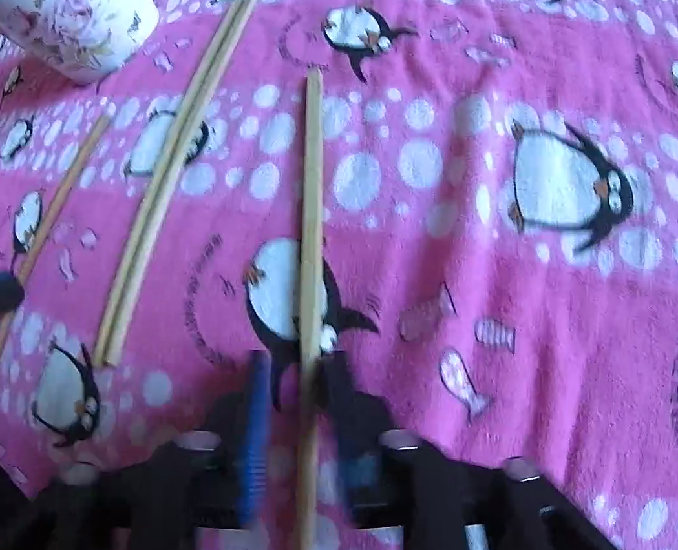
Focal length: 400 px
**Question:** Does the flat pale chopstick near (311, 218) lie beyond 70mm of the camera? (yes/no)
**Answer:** yes

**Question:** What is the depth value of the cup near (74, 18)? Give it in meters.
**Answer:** Close to 0.174m.

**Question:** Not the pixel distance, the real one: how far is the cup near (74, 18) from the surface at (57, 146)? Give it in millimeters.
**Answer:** I'd say 91mm.

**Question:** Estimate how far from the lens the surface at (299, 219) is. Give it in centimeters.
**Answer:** Maybe 14.9cm.

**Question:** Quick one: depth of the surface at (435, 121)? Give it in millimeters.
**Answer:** Around 149mm.

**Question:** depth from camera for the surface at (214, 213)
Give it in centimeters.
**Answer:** Maybe 16.0cm.

